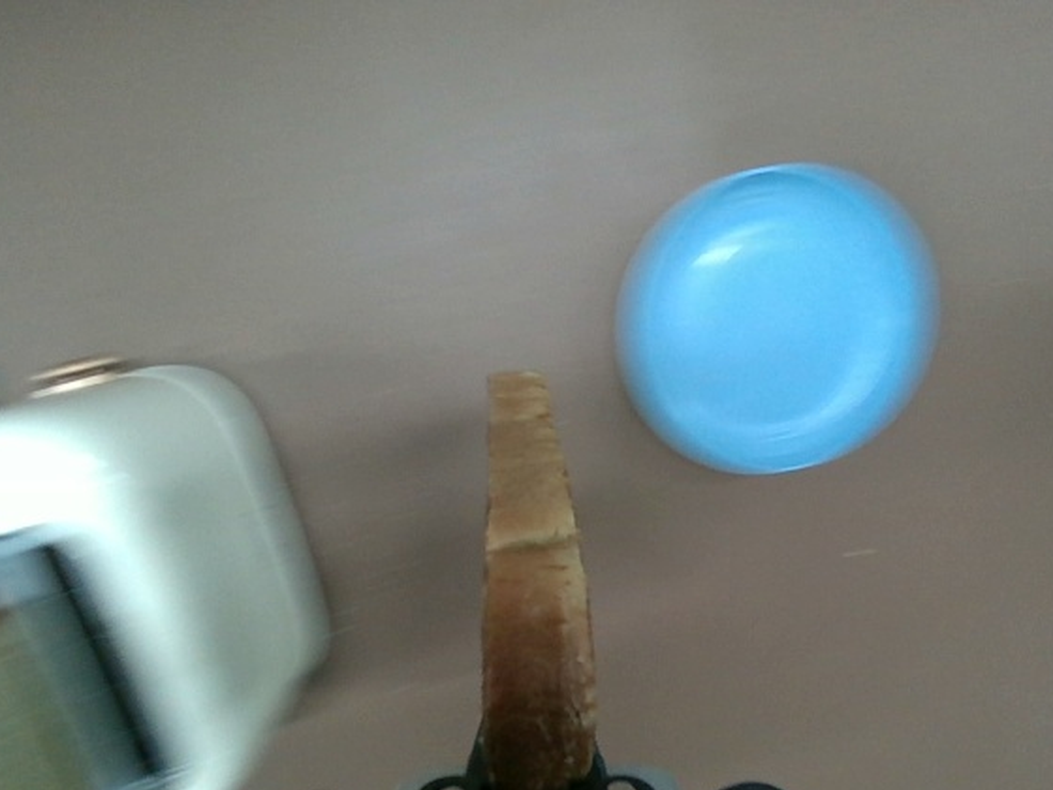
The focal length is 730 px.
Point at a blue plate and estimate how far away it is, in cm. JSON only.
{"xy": [777, 315], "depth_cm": 48.8}
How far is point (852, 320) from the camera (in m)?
0.494
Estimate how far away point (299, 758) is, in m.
0.535
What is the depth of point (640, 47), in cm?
44.7
